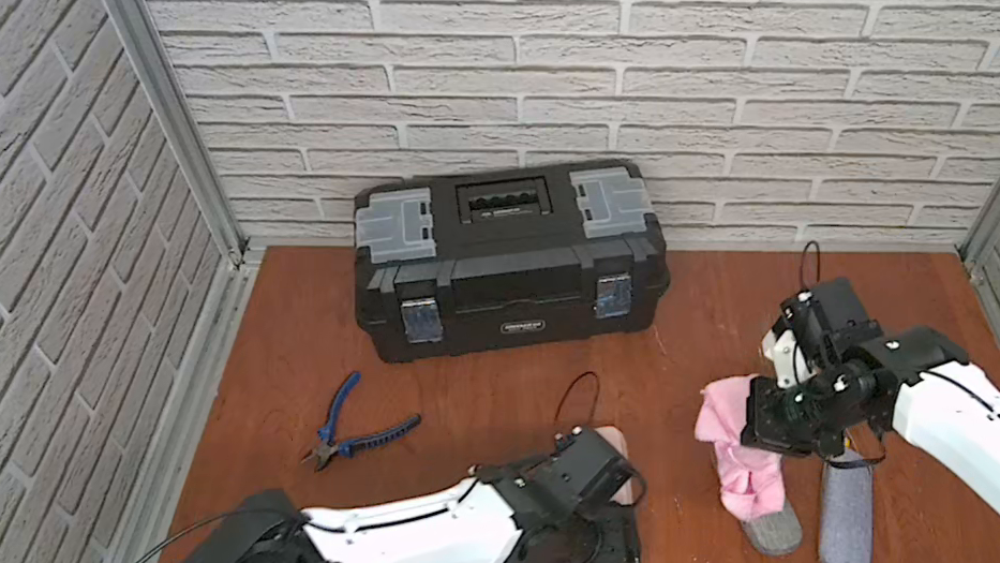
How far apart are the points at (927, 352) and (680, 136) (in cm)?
60.3
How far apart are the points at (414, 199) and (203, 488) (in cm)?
45.2
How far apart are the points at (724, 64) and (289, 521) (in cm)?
80.9
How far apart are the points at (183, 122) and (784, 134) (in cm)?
83.8
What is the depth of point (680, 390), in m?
1.07
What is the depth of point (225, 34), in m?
1.00
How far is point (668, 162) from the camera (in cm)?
114.8
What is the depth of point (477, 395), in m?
1.06
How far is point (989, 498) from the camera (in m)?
0.54
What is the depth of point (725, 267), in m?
1.21
